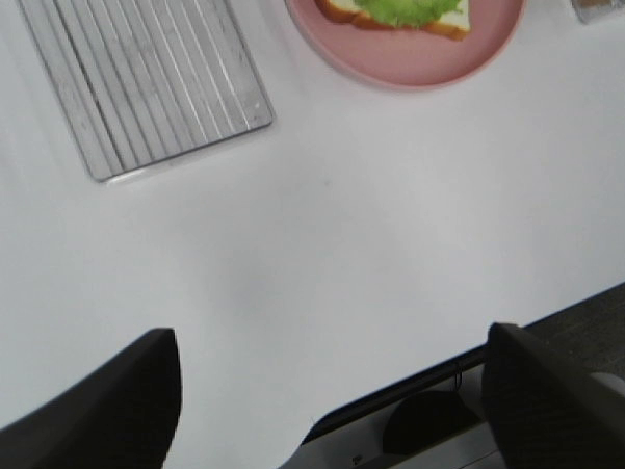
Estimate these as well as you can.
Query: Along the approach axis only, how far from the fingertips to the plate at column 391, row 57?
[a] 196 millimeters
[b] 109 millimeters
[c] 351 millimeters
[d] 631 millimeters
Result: [c] 351 millimeters
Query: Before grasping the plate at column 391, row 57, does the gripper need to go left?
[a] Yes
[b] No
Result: [b] No
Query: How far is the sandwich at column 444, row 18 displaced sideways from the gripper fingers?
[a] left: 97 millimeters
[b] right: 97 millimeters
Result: [b] right: 97 millimeters
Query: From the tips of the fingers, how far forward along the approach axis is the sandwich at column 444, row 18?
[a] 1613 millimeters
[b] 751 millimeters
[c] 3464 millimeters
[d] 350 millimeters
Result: [d] 350 millimeters
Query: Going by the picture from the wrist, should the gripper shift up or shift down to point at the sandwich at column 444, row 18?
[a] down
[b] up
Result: [b] up
